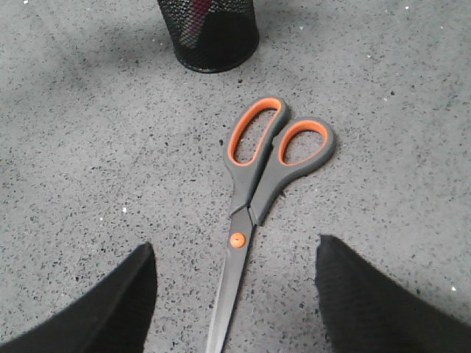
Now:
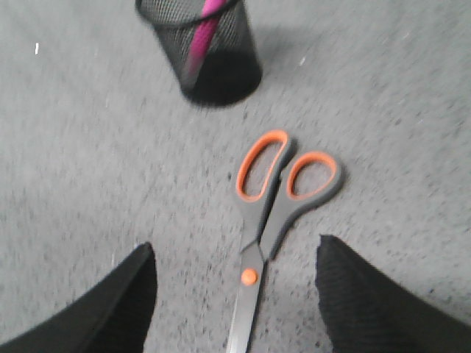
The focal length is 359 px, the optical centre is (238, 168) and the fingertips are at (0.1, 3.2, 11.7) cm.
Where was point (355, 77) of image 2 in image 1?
[353, 47]
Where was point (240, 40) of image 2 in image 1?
[239, 3]
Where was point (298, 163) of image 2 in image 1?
[291, 130]
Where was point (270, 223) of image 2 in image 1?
[260, 189]
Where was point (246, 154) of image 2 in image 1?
[239, 120]
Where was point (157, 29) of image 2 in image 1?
out of view
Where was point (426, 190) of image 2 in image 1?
[414, 161]
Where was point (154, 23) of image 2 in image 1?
out of view
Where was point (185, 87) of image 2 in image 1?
[179, 50]
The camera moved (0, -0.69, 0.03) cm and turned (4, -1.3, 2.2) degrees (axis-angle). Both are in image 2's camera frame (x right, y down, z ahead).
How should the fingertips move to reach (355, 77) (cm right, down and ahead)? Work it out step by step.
Match in image 1: (353, 47)
Lens distortion: small
Corrected for the turn = (353, 47) rotated by (-4, 1.3, -2.2) degrees = (355, 69)
Shift in y = 69 - 77 = -8 px, too small to triangulate
Depth ~ 31.7 cm
Right of the camera = (x - centre x) * depth / focal length = (355 - 238) * 31.7 / 359 = 10.3 cm
Down from the camera = (y - centre y) * depth / focal length = (77 - 168) * 31.7 / 359 = -8.0 cm
Offset = (right, down, depth) - fingertips = (10.3, -8.0, 31.7) - (0.1, 3.2, 11.7) = (10.2, -11.2, 20.0) cm
Would closing now pinch that exact spot? no
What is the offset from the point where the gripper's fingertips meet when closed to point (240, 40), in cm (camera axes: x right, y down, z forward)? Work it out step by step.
Match in image 1: (239, 3)
Lens distortion: small
Corrected for the turn = (239, 3) rotated by (-4, 1.3, -2.2) degrees = (241, 32)
Shift in y = 32 - 40 = -8 px, too small to triangulate
Depth ~ 30.1 cm
Right of the camera = (x - centre x) * depth / focal length = (240 - 238) * 30.1 / 359 = 0.2 cm
Down from the camera = (y - centre y) * depth / focal length = (40 - 168) * 30.1 / 359 = -10.7 cm
Offset = (right, down, depth) - fingertips = (0.2, -10.7, 30.1) - (0.1, 3.2, 11.7) = (0.1, -13.9, 18.4) cm
Would closing now pinch that exact spot? no
